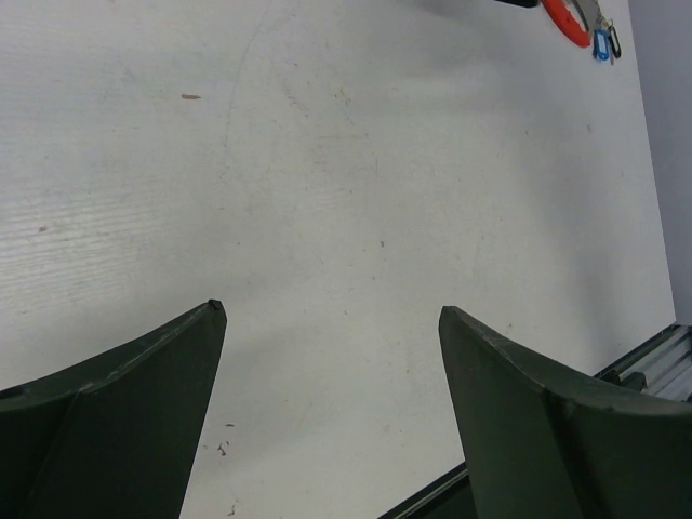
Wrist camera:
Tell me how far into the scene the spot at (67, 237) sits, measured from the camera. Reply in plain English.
The spot at (67, 237) is at a depth of 0.242 meters.
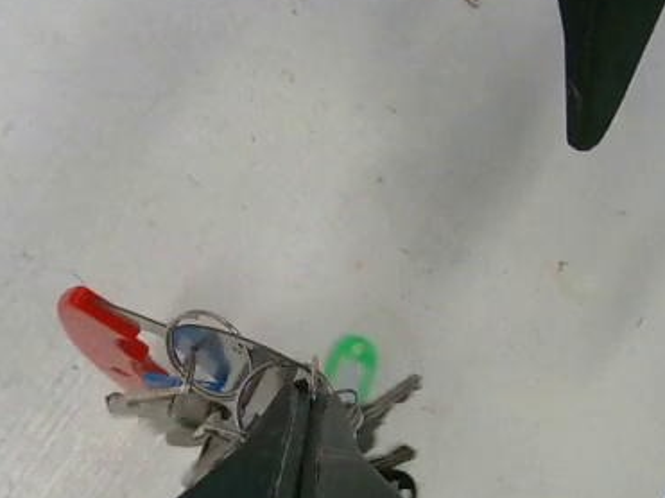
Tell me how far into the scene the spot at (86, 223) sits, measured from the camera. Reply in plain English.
The spot at (86, 223) is at a depth of 0.317 meters.
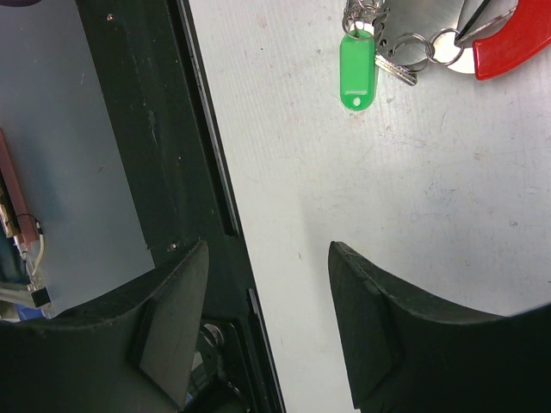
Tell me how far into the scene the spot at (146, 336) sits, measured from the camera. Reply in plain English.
The spot at (146, 336) is at a depth of 0.076 meters.
